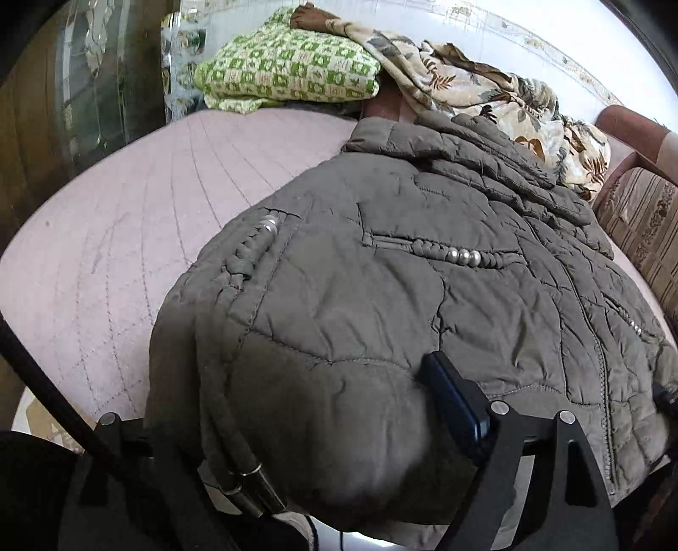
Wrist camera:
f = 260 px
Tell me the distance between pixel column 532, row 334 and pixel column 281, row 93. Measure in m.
Approx. 0.717 metres.
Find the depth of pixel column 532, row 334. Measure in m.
Approx. 0.116 metres.
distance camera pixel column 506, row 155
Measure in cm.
Approx. 29.6 centimetres.
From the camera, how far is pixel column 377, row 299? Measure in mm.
Approx. 125 millimetres.
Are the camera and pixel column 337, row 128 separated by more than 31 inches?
No.
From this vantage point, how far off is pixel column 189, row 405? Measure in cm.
Approx. 7.0 centimetres.
